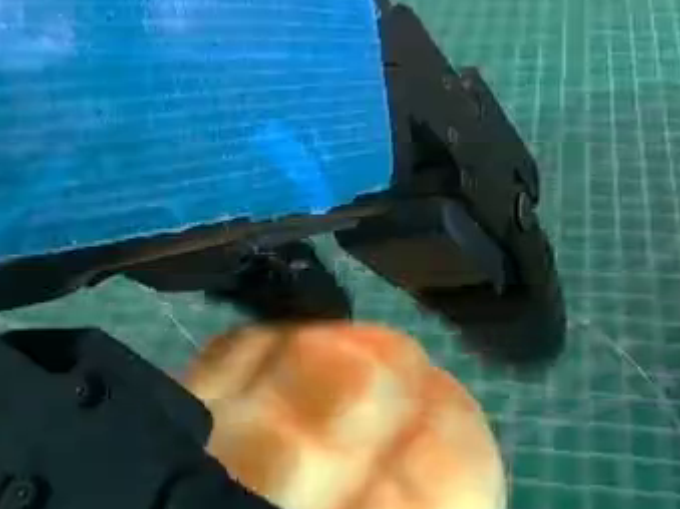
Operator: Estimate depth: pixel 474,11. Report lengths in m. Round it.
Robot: It's roughly 0.38 m from the lens.
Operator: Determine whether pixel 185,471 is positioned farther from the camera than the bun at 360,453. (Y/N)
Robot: N
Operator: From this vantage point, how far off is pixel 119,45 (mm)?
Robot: Maybe 65 mm.
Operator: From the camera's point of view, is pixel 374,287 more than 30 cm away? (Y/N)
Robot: N
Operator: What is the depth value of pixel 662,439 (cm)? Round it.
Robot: Maybe 19 cm.
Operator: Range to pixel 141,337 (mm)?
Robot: Roughly 234 mm from the viewpoint.
